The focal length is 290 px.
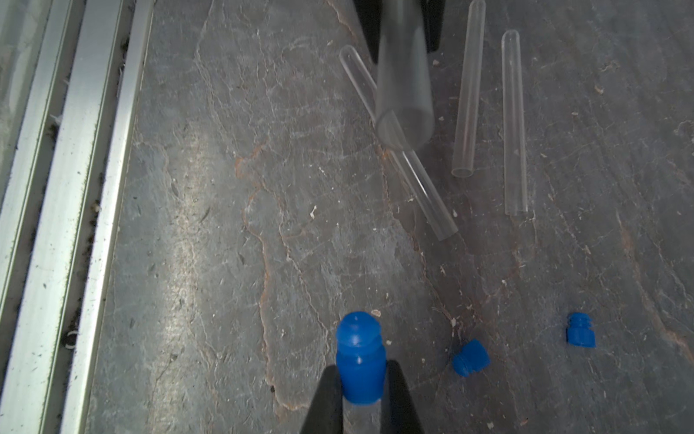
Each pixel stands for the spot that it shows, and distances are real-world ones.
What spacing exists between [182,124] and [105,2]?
0.10m

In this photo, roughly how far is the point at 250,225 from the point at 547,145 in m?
0.24

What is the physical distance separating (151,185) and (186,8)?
12.4 centimetres

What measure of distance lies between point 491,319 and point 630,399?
119 mm

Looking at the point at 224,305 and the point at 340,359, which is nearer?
the point at 340,359

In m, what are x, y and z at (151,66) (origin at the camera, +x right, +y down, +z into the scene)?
(-0.131, -0.094, 0.202)

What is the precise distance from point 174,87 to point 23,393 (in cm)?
18.2

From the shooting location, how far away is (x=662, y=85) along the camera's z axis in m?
0.27

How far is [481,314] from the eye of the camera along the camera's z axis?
0.20 metres

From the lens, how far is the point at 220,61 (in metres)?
0.21

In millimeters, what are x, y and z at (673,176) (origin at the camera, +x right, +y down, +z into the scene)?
(292, -33, 253)

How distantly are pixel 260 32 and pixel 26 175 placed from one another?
6.63 inches

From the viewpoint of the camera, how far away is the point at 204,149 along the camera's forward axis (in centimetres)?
19.6

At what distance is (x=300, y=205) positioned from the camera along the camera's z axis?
0.20 m

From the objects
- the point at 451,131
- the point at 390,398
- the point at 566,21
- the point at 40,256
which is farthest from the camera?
the point at 566,21

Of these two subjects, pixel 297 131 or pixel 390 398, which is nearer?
pixel 390 398

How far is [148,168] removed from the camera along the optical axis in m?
0.19

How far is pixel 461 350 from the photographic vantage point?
0.619 feet

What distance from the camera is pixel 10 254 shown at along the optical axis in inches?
6.63

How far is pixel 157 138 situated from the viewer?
19.3 centimetres

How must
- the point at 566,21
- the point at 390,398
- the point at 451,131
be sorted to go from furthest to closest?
the point at 566,21 > the point at 451,131 > the point at 390,398

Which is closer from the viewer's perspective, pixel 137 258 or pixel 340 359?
pixel 340 359

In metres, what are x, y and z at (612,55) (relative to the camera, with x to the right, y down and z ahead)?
(0.251, -0.142, 0.271)
